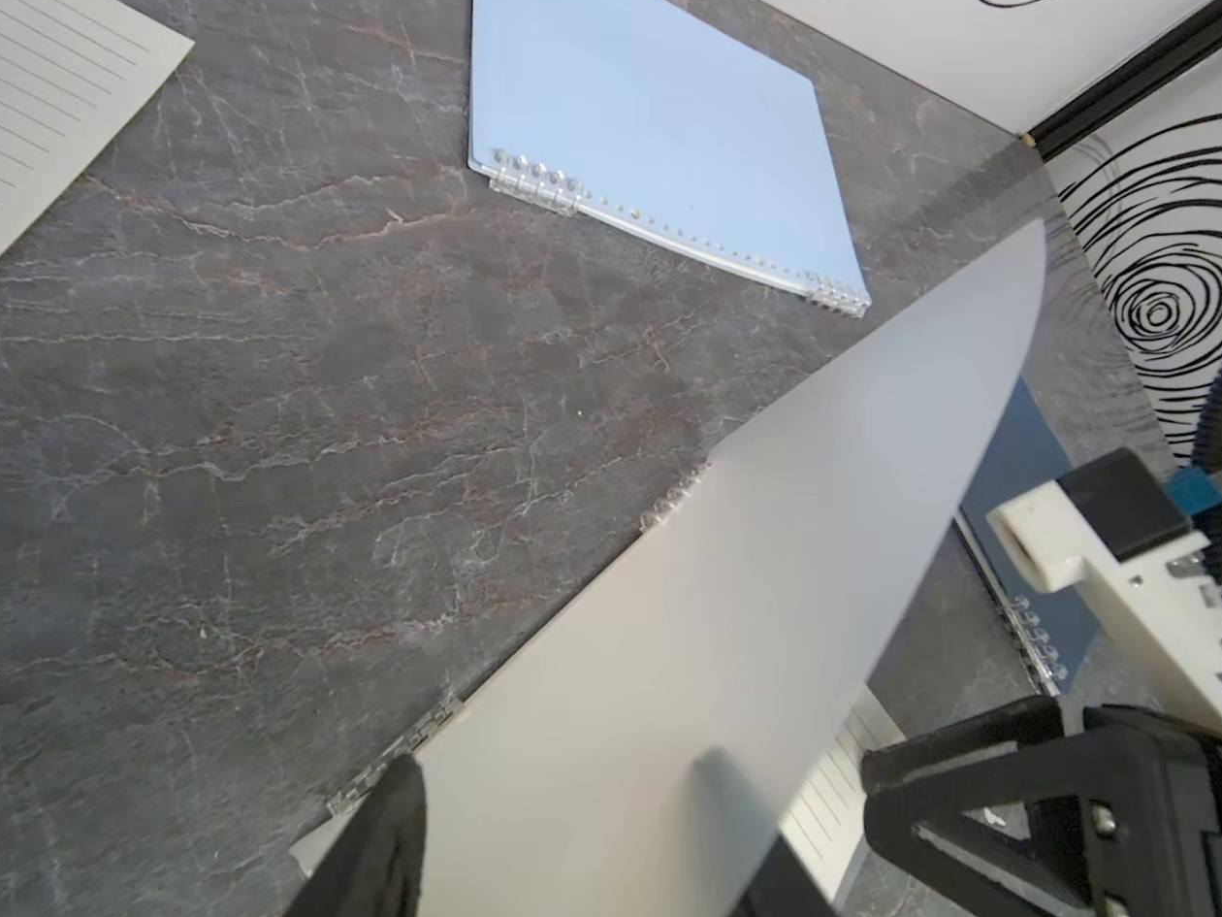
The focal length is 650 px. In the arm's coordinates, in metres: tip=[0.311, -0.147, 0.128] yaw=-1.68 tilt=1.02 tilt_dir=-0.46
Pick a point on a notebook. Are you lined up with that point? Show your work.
Notebook: pixel (643, 125)
Where the gripper would land if it went straight down: (359, 761)
Gap right in the picture ≈ 0.115 m
Gap up in the picture ≈ 0.292 m
Picture right, in the arm's axes = (cos(yaw), sin(yaw)) = (cos(-1.68), sin(-1.68)) = (-0.109, -0.994)
Picture up, in the arm's axes = (-sin(yaw), cos(yaw)) = (0.994, -0.109)
Move = gap right * picture right + gap up * picture up = 0.115 * (-0.109, -0.994) + 0.292 * (0.994, -0.109) = (0.278, -0.146) m
New position = tip + move = (0.311, -0.147) + (0.278, -0.146) = (0.589, -0.293) m
Length of the move = sqrt(0.278^2 + (-0.146)^2) = 0.314 m
Lined up (within 0.02 m)? 0.314 >= 0.02, so no
